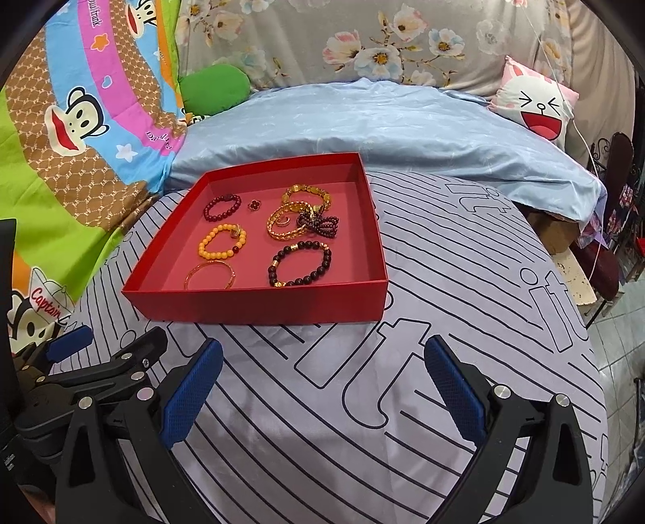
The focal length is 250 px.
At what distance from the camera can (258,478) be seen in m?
0.122

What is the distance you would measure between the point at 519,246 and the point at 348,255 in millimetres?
217

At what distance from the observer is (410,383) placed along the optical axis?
0.160 meters

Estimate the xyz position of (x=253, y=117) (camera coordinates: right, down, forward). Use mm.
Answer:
(-213, -466, 632)

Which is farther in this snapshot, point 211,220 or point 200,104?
point 200,104

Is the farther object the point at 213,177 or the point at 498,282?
the point at 213,177

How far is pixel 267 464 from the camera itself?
0.129 m

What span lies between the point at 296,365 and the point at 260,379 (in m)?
0.030

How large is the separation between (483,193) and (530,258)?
0.489 feet

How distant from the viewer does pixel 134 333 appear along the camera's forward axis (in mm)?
207

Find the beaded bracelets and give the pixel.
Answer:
[300,264]

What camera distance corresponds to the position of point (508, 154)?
0.383 meters

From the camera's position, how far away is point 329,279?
230mm

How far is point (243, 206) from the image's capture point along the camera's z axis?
0.341 metres

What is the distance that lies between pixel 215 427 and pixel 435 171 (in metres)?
0.517

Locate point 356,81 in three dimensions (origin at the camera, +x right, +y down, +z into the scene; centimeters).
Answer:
(14.7, -86.4, 89.0)

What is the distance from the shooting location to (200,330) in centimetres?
20.6

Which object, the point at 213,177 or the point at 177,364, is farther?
the point at 213,177
